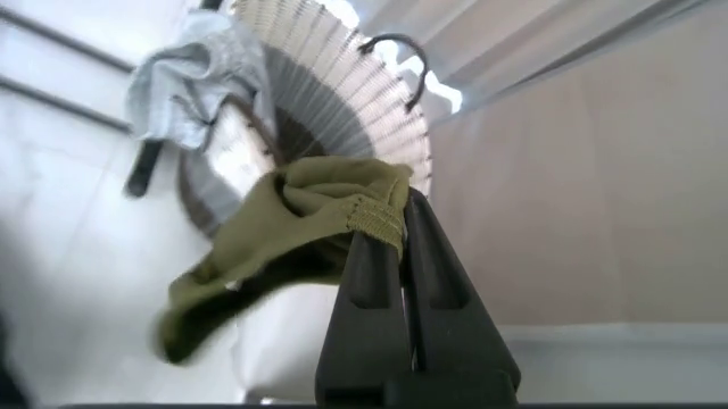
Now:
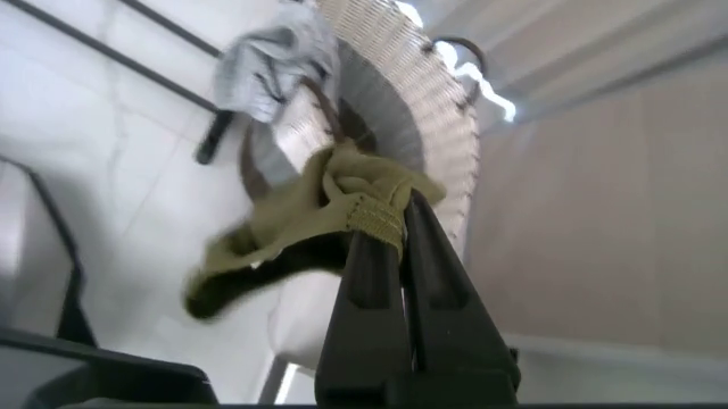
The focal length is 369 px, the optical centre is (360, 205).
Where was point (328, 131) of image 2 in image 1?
[266, 152]
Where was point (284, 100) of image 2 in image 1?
[212, 122]
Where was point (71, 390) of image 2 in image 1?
out of view
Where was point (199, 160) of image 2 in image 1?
[132, 193]
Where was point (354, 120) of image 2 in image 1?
[296, 131]
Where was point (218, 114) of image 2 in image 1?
[145, 143]
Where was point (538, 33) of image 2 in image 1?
[474, 21]
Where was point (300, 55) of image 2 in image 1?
[221, 71]
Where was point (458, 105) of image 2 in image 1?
[405, 103]
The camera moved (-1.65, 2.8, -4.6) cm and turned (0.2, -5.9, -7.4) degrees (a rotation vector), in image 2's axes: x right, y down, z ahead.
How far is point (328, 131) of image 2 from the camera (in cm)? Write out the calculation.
Match in image 1: (266, 152)
Lens distortion: small
Without the rotation = (266, 152) rotated by (-0.2, 5.9, 7.4) degrees = (313, 145)
Parallax in x = 313 - 328 = -15 px
Pixels from centre = 313 - 360 = -47 px
Depth = (focal length * move right - pixels from centre * move ahead) / parallax = (369 * (-1.65) - (-47) * (-4.6)) / (-15) = (-608.85 - 216.2) / (-15) = -825.05 / (-15) = 55.0 cm
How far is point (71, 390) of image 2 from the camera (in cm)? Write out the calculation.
Match in image 1: out of view, so can't triangulate
Estimated depth ≈ 28.5 cm
